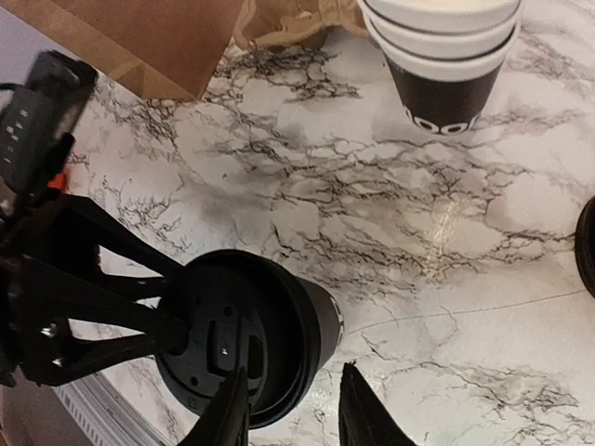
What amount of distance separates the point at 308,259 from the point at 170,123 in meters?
0.233

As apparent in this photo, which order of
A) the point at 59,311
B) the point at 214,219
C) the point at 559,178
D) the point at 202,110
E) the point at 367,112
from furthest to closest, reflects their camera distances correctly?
the point at 202,110, the point at 214,219, the point at 367,112, the point at 559,178, the point at 59,311

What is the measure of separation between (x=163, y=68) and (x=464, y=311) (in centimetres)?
34.2

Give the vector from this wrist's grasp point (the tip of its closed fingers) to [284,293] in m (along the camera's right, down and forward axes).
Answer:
(-0.004, -0.022, 0.037)

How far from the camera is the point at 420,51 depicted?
127mm

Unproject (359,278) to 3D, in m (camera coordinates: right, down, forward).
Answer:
(0.051, 0.042, 0.229)

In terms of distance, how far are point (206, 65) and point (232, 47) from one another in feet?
0.129

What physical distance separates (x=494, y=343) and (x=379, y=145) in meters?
0.173

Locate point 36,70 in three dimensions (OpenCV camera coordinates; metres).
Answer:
(-0.093, -0.055, 0.083)

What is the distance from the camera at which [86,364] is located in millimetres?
119

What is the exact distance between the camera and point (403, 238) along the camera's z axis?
0.729 ft

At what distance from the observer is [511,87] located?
20.6 centimetres

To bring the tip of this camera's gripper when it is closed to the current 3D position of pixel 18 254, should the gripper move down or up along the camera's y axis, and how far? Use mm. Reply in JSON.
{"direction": "up", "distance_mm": 37}

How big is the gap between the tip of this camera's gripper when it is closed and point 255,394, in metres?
0.030

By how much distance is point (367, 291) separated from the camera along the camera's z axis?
225 mm

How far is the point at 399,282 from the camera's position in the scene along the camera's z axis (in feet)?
0.712

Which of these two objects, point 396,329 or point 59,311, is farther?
point 396,329

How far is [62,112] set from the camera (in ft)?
0.296

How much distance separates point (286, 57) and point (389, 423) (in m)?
0.321

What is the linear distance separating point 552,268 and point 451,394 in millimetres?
115

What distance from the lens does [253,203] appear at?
0.278 metres

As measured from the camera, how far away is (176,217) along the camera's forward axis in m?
0.311

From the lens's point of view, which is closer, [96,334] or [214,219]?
[214,219]

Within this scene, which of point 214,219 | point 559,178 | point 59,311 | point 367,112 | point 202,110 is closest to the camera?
point 59,311

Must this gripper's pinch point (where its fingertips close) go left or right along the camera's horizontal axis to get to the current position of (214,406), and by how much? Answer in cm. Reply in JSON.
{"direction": "left", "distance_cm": 2.0}

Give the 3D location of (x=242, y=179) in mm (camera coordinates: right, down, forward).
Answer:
(-43, -37, 288)

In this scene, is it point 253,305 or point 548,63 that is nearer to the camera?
point 253,305
